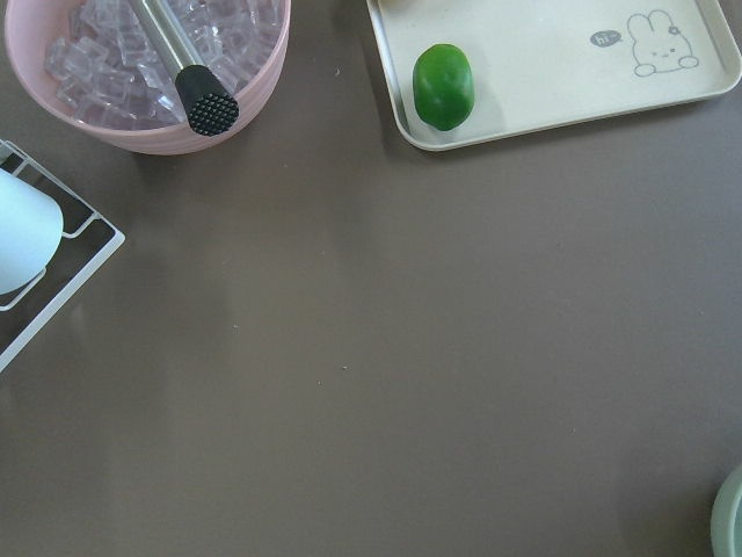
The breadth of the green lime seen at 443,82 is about 4.6 cm.
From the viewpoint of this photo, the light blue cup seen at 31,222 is 32.7 cm away.
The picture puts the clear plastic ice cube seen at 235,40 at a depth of 41.0 cm.
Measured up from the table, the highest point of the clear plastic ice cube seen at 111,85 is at 5.8 cm.
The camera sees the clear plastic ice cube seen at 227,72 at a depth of 40.2 cm.
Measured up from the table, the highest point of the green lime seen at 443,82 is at 4.7 cm.
